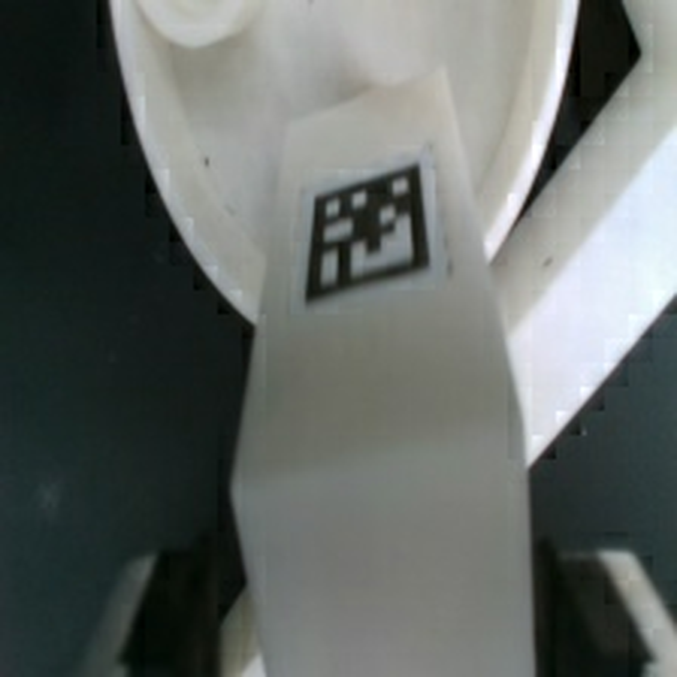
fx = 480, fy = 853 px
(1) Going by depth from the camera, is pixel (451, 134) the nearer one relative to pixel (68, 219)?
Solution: Yes
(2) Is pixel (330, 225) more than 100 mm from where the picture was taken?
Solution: No
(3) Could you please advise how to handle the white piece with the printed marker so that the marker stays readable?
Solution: Grip its sides, keeping the marker uncovered.
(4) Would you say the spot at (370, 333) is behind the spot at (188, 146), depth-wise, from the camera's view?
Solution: No
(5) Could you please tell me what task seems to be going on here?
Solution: Possibly handling or assembling white parts.
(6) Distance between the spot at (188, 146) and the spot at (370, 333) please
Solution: 80 mm
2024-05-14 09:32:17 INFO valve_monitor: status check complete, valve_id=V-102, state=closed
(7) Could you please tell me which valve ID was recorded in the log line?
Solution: The recorded valve ID is V-102.
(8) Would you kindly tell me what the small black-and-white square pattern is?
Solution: A fiducial marker tag.
